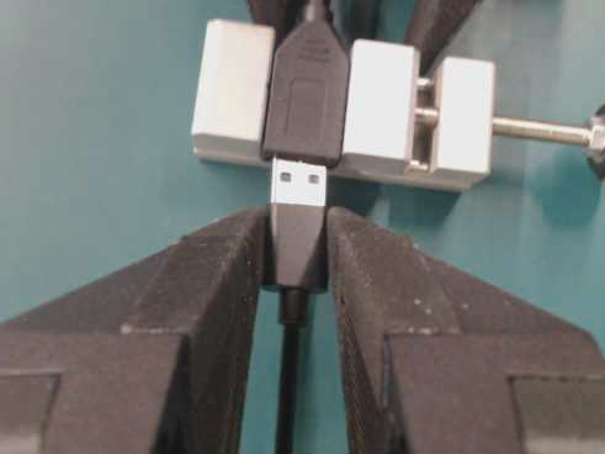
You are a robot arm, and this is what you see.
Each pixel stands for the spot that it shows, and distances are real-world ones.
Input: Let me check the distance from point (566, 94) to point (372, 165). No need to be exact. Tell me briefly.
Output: Estimated: 58 millimetres.
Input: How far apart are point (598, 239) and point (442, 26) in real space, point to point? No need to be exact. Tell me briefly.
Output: About 66 millimetres.
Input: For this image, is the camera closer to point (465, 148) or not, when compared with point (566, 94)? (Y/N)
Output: Y.
